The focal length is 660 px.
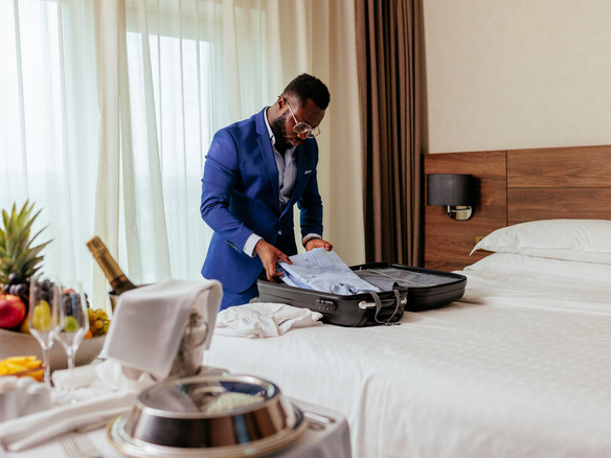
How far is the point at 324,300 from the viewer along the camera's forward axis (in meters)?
2.02

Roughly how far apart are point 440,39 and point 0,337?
361 cm

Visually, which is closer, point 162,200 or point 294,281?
point 294,281

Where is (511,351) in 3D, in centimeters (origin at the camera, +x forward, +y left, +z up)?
(166, -52, -31)

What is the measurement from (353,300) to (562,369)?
65cm

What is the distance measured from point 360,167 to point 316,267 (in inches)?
73.4

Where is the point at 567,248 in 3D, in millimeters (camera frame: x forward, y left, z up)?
(3082, -1238, -91)

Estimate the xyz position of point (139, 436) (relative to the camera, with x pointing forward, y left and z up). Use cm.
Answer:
(96, 24, -30)

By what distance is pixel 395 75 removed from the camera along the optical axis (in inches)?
168

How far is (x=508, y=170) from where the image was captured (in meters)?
3.77

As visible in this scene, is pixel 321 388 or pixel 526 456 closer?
pixel 526 456

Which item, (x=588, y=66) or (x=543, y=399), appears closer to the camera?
(x=543, y=399)

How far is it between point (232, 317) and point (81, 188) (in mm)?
1451

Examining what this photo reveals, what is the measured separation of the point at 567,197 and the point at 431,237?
3.10 feet

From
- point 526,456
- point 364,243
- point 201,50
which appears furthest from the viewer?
point 364,243

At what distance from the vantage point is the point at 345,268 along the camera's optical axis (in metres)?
2.34

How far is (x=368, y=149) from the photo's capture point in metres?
4.20

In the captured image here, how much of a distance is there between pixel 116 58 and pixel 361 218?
5.73ft

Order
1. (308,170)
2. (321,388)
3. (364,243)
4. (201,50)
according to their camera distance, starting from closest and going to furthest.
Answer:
(321,388) → (308,170) → (201,50) → (364,243)

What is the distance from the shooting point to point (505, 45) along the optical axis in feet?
12.8

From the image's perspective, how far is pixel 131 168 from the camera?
3200 millimetres

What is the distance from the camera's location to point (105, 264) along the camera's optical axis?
4.21 feet

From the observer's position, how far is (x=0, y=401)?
3.60 ft
